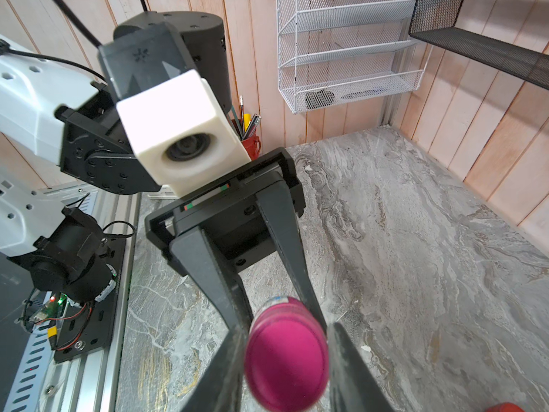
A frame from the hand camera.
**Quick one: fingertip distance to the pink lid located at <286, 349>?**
0.7 centimetres

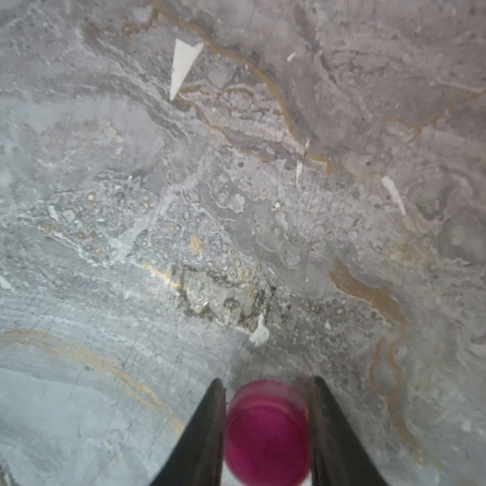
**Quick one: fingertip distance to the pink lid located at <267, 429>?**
1.0 centimetres

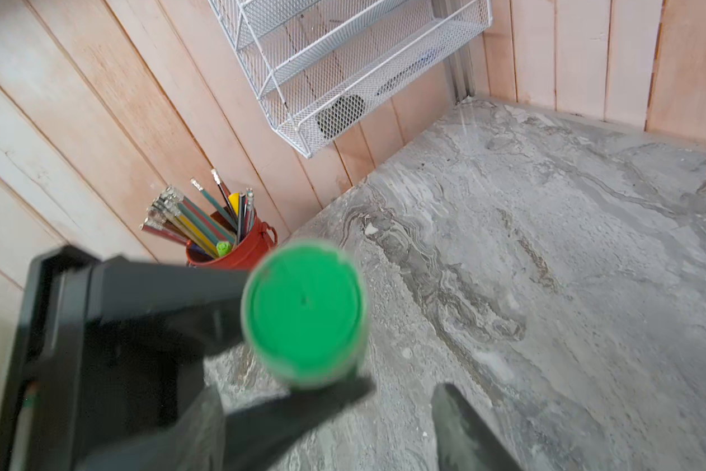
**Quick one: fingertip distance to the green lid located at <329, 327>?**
1.9 centimetres

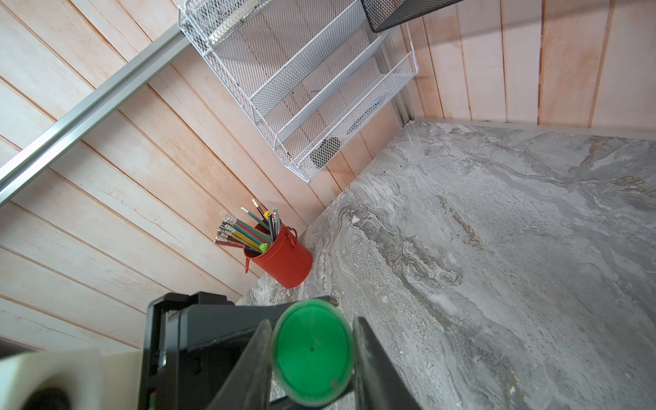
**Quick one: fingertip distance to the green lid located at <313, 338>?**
0.8 centimetres

